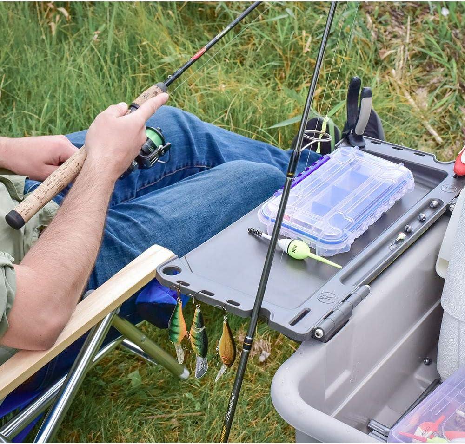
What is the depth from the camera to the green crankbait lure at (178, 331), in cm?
122.3
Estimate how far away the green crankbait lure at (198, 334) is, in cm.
121.2
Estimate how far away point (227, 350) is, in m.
1.163
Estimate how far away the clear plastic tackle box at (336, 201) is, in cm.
144.7
